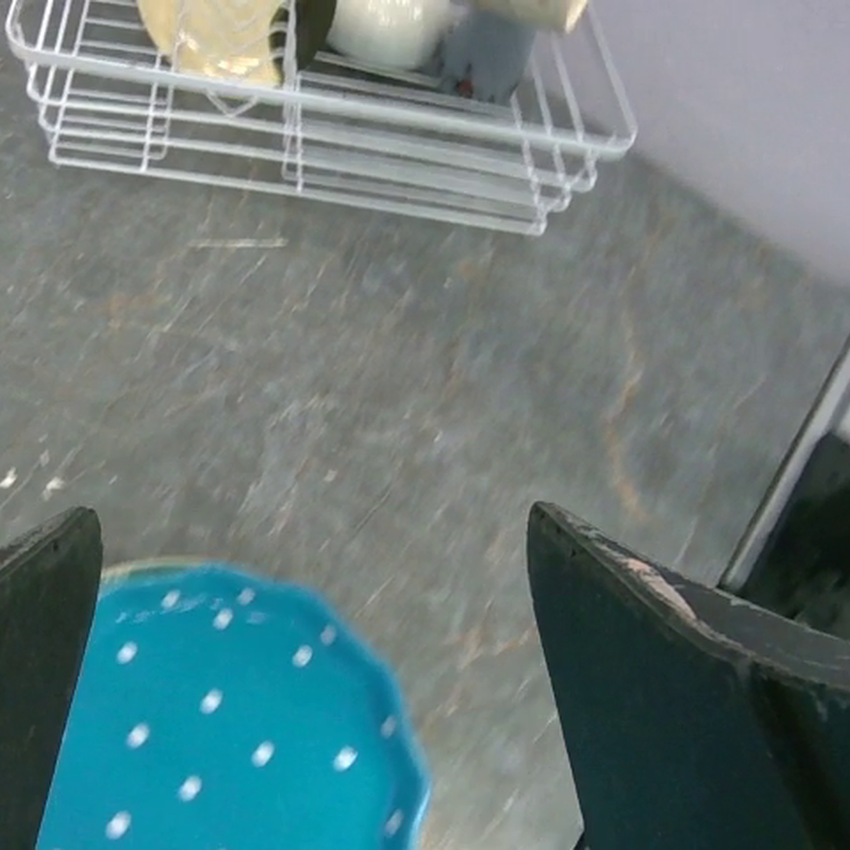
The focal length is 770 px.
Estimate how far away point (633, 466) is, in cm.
51.6
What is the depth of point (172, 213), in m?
0.545
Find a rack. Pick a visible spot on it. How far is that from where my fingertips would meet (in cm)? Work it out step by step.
Where the fingertips would meet: pixel (310, 523), depth: about 14.9 cm
Rack: pixel (353, 137), depth: about 62.5 cm
Ahead = object depth - fingertip depth = 62.5 - 14.9 = 47.6 cm
Right of the fingertips: about 2.9 cm
Down from the fingertips: about -25.6 cm
Straight-line distance = sqrt(ahead^2 + right^2 + down^2) = sqrt(47.6^2 + 2.9^2 + (-25.6)^2) = 54.1 cm
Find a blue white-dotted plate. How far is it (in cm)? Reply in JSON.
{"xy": [238, 739], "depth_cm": 35.0}
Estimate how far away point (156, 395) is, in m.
0.467
